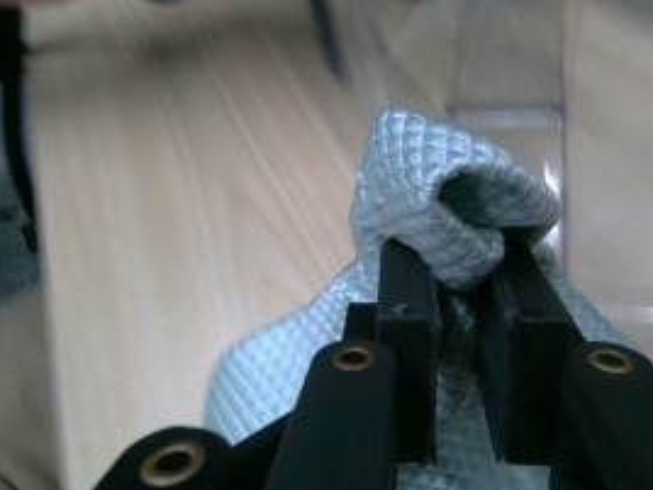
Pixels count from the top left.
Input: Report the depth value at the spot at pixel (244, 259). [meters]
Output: 0.177 meters.
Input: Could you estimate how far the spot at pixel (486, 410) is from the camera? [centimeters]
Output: 8.3 centimeters.
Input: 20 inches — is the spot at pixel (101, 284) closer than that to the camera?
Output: Yes.
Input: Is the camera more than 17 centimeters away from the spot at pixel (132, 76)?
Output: Yes.
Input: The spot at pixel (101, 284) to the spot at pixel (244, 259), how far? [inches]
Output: 1.9 inches.
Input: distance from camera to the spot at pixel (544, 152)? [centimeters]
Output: 17.1 centimeters.
